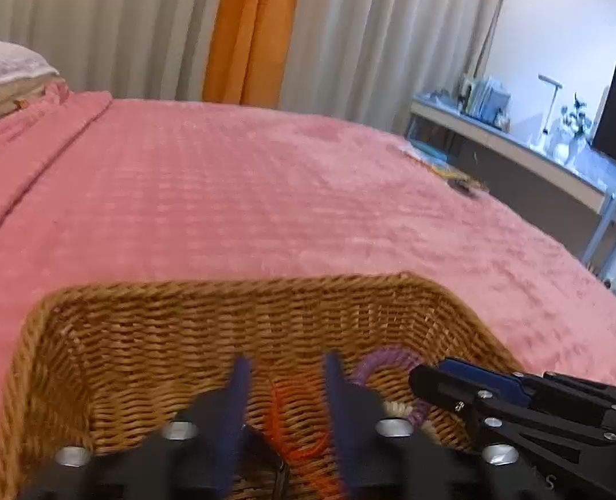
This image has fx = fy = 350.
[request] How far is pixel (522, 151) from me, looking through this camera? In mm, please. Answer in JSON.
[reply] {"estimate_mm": 1336}
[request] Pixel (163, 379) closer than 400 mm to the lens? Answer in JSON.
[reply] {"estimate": true}
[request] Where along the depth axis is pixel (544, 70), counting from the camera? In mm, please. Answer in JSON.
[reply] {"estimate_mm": 1592}
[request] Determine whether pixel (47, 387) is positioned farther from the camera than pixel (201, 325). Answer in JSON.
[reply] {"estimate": false}
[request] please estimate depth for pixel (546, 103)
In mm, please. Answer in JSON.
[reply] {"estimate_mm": 1618}
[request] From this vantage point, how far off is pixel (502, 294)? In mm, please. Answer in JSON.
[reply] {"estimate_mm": 408}
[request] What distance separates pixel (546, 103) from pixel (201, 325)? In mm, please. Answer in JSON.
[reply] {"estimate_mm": 2266}
